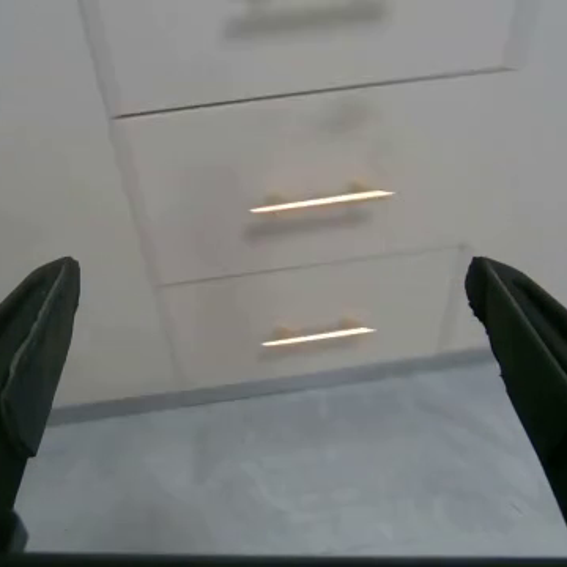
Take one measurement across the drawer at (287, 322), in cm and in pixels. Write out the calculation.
Real size ≈ 39.0 cm
Edges: (174, 338), (447, 300)
Size in pixels = √((447 - 174)² + (338 - 300)²) = 276 px
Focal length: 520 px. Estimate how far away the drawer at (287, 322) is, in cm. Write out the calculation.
Depth = focal length × real size / size in pixels = 520 × 39.0 / 276 = 73.5 cm
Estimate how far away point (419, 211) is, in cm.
61.6
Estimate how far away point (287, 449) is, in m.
0.752
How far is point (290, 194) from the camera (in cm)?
57.7
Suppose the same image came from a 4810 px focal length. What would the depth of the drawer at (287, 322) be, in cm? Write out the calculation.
Depth = focal length × real size / size in pixels = 4810 × 39.0 / 276 = 679.7 cm
